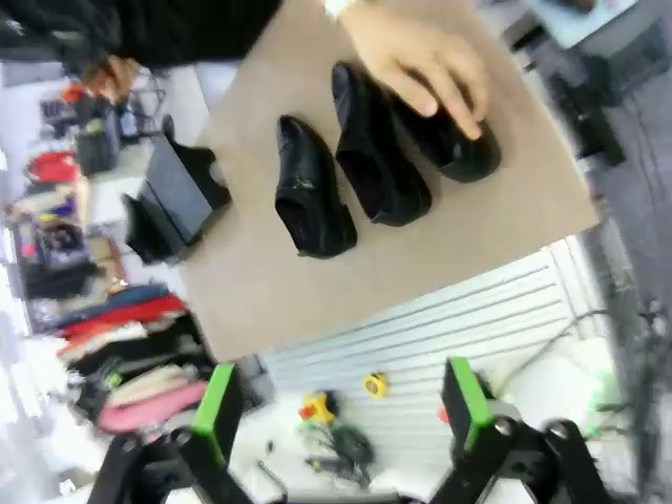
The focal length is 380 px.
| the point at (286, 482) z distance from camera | 1189 millimeters |
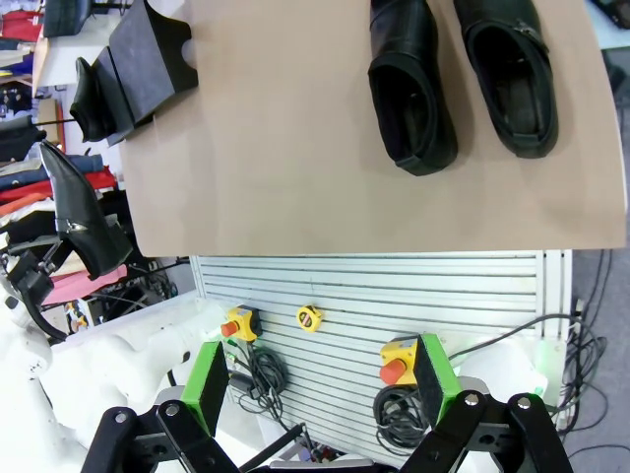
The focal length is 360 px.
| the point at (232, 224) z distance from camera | 706 millimeters |
